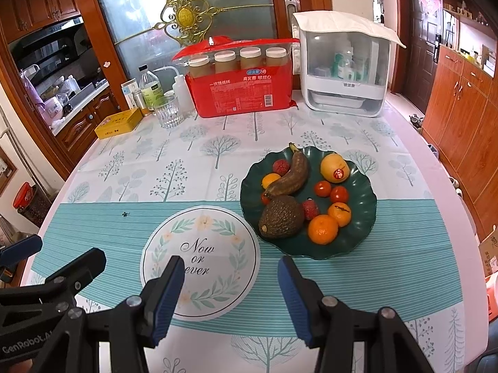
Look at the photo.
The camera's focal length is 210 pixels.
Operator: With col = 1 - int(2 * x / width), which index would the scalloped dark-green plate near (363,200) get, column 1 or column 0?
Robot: Column 0
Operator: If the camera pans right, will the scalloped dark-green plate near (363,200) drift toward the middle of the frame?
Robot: Yes
